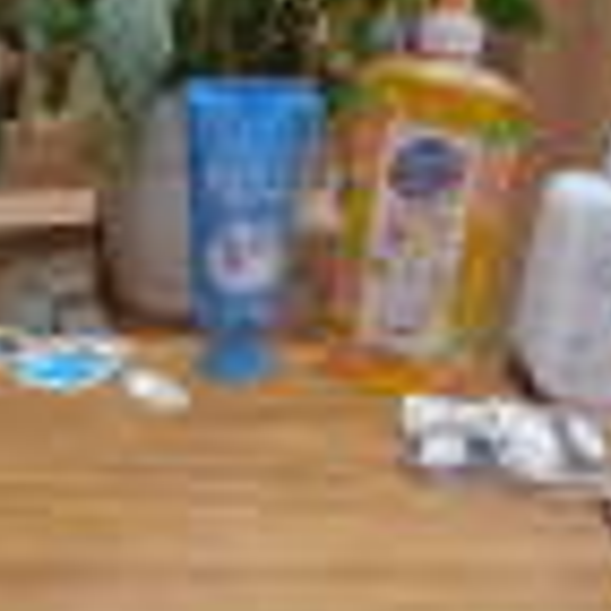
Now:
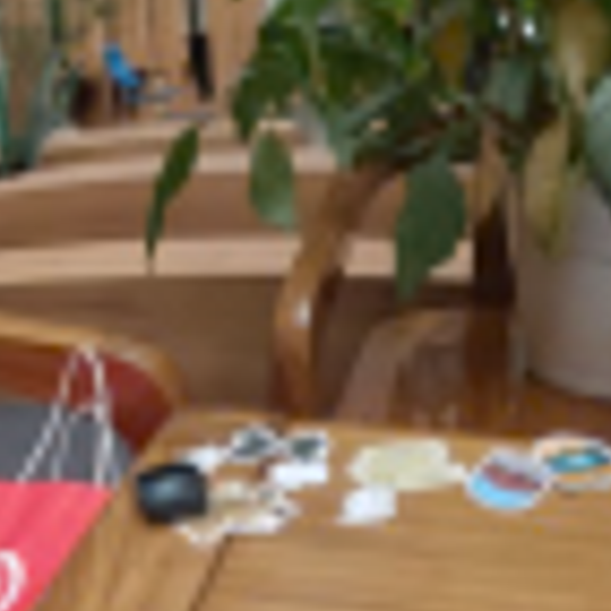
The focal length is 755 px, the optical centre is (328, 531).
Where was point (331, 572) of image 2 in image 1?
out of view
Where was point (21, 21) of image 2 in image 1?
out of view
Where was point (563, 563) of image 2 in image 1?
out of view
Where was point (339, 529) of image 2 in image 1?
out of view
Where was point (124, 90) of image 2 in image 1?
out of view
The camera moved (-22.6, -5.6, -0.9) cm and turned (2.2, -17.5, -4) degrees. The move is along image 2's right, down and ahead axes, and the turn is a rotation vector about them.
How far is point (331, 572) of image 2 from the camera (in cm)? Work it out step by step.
In image 1: out of view, so can't triangulate
Depth ≈ 38.3 cm
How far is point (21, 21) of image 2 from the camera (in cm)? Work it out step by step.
In image 1: out of view, so can't triangulate
Depth ≈ 437.2 cm
